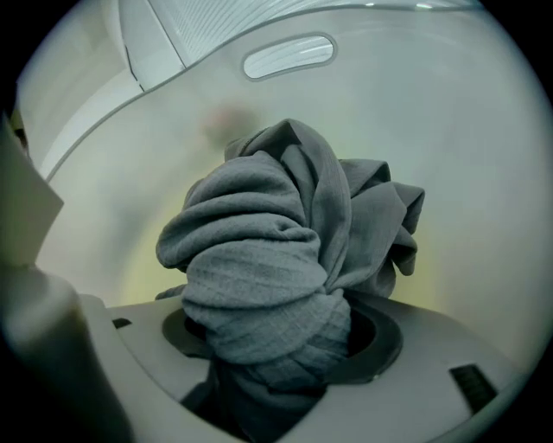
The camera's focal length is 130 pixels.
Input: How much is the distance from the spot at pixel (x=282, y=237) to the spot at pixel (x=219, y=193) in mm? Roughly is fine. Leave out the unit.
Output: 53
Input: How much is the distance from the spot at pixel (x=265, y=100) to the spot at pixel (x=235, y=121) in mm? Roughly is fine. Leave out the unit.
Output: 89
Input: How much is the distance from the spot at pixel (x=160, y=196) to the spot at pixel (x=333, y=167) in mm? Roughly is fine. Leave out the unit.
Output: 472
